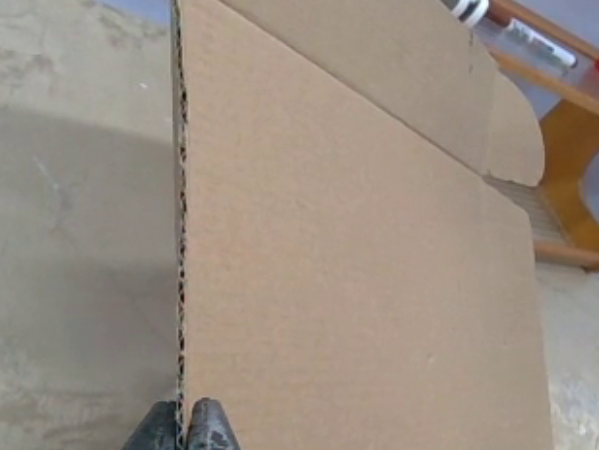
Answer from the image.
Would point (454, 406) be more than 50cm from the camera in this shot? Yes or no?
no
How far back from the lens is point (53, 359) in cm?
33.8
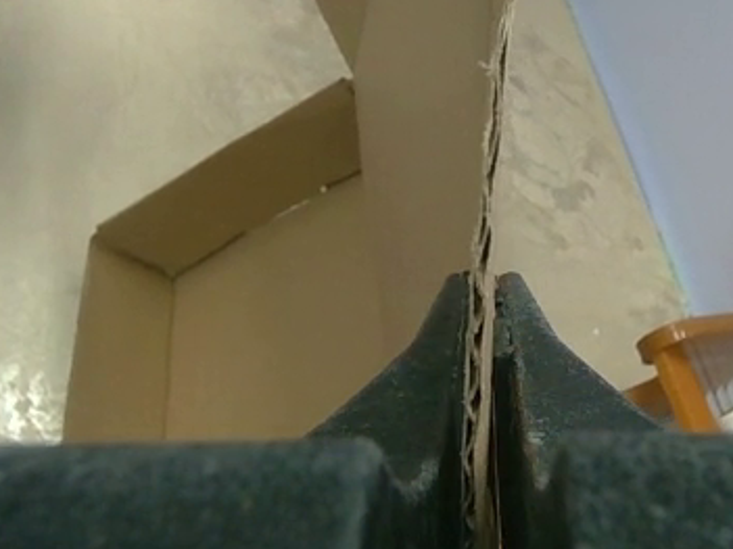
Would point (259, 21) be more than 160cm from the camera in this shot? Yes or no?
no
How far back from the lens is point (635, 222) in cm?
69.7
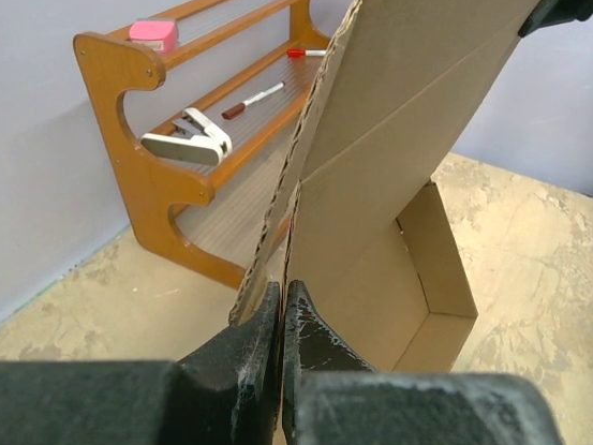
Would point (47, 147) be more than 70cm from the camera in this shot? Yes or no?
no
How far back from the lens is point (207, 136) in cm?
52.5
